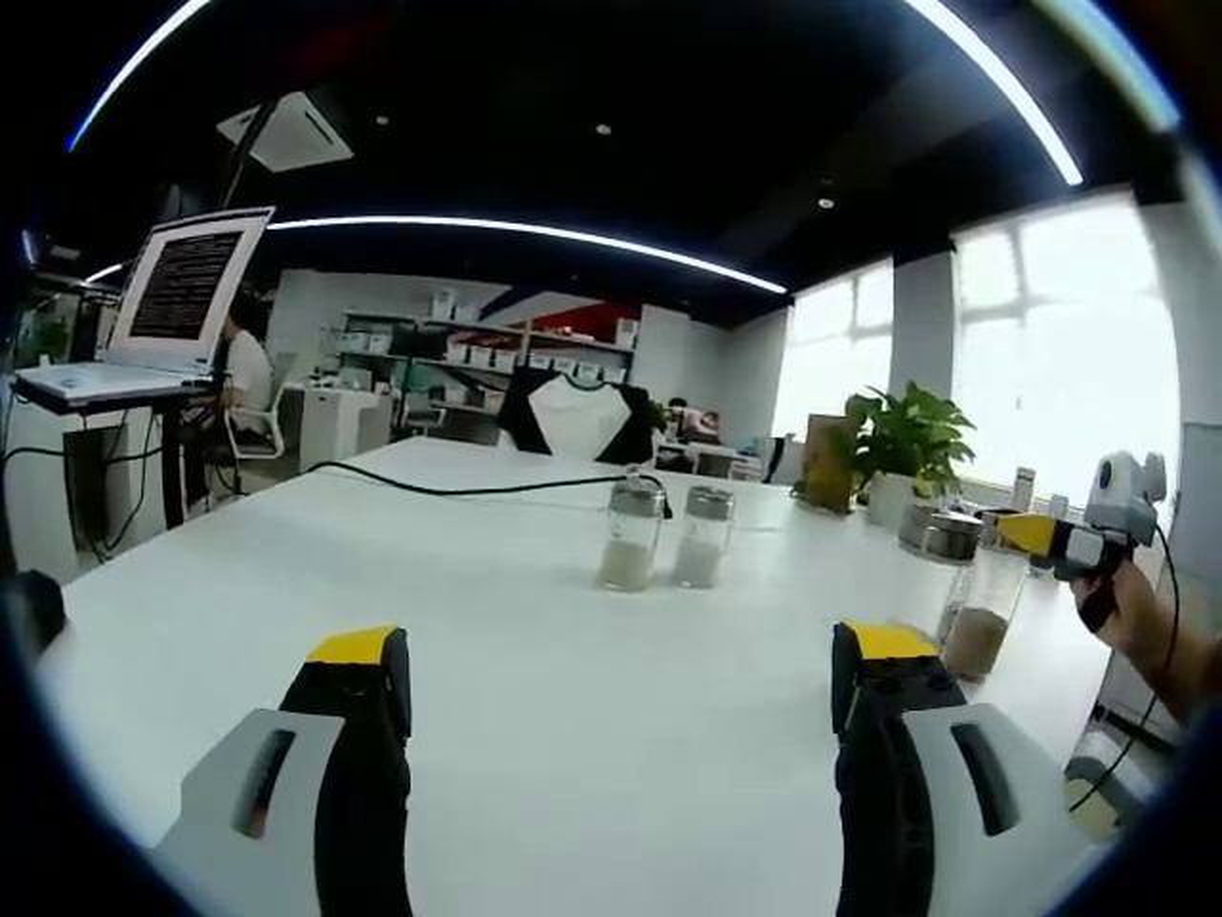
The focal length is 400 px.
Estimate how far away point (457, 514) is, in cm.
44.6
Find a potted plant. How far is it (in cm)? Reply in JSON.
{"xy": [909, 438], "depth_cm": 78.6}
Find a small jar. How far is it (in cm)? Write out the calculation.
Position in the image: (634, 511)
Edge pixels: (623, 588), (641, 479)
Size in pixels = √((641 − 623)² + (588 − 479)²) = 110 px
True size ≈ 9.4 cm
Distance from the camera = focal length × true size / size in pixels = 400 × 9.4 / 110 = 34.2 cm
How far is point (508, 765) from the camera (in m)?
0.126
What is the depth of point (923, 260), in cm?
213.7
